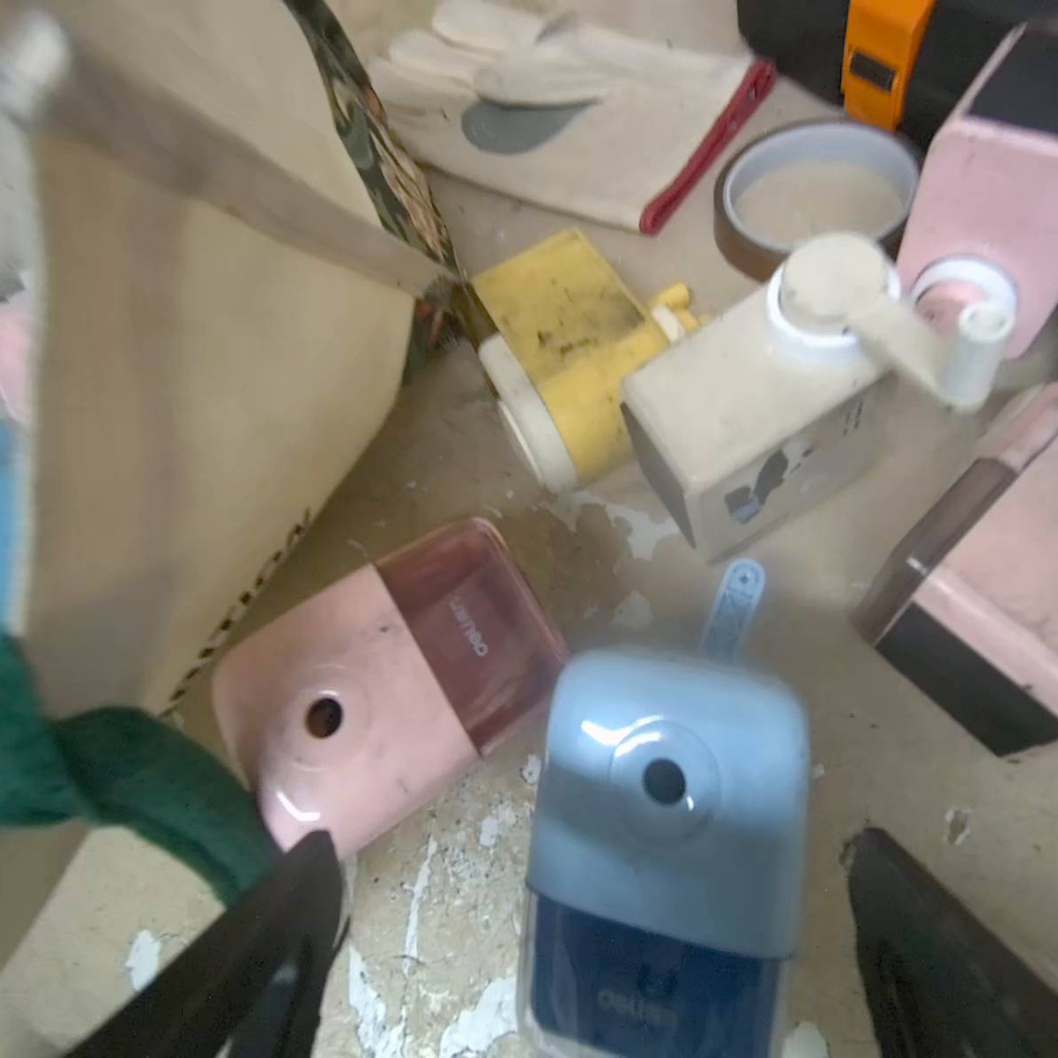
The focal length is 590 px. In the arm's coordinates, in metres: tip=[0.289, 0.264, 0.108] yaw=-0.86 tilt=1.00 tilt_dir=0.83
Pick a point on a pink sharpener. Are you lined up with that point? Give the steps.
Pink sharpener: pixel (385, 685)
Going straight down, the gripper lands at: (615, 871)
Offset right in the picture ≈ -0.053 m
Offset up in the picture ≈ 0.036 m
Picture right, in the arm's axes = (cos(yaw), sin(yaw)) = (cos(-0.86), sin(-0.86)) = (0.652, -0.758)
Picture up, in the arm's axes = (-sin(yaw), cos(yaw)) = (0.758, 0.652)
Move = offset right * picture right + offset up * picture up = -0.053 * (0.652, -0.758) + 0.036 * (0.758, 0.652) = (-0.007, 0.064) m
Target = tip + move = (0.289, 0.264) + (-0.007, 0.064) = (0.282, 0.328) m
Distance to move = sqrt((-0.007)^2 + 0.064^2) = 0.064 m
Lined up (within 0.02 m)? 0.064 >= 0.02, so no
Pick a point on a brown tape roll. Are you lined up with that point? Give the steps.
Brown tape roll: pixel (815, 141)
Going straight down, the gripper lands at: (615, 871)
Offset right in the picture ≈ 0.094 m
Offset up in the picture ≈ 0.291 m
Picture right, in the arm's axes = (cos(yaw), sin(yaw)) = (cos(-0.86), sin(-0.86)) = (0.652, -0.758)
Picture up, in the arm's axes = (-sin(yaw), cos(yaw)) = (0.758, 0.652)
Move = offset right * picture right + offset up * picture up = 0.094 * (0.652, -0.758) + 0.291 * (0.758, 0.652) = (0.282, 0.118) m
Target = tip + move = (0.289, 0.264) + (0.282, 0.118) = (0.571, 0.382) m
Distance to move = sqrt(0.282^2 + 0.118^2) = 0.306 m
Lined up (within 0.02 m)? 0.306 >= 0.02, so no
